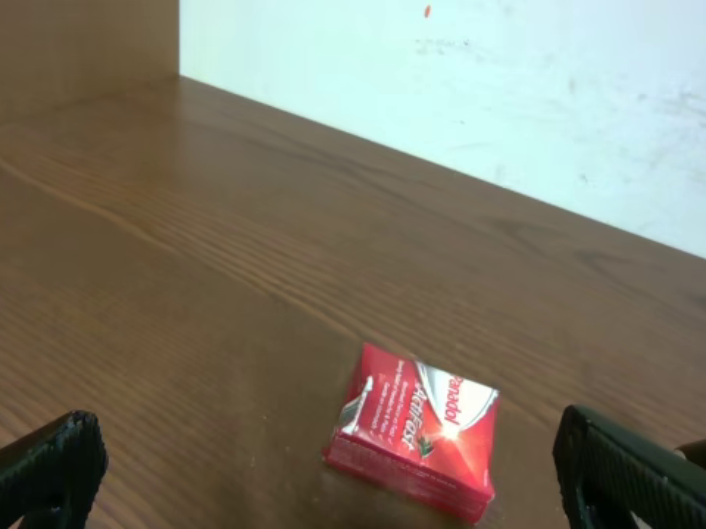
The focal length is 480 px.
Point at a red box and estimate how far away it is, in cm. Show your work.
Location: (414, 432)
Opposite edges: (345, 404), (489, 458)
Apparent size = sqrt((489 - 345)^2 + (458 - 404)^2) = 154 px
Actual size ≈ 7.9 cm
Distance = focal length * actual size / apparent size = 480 * 7.9 / 154 = 24.6 cm
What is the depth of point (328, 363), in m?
0.321
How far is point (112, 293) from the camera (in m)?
0.341
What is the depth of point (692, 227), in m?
0.509
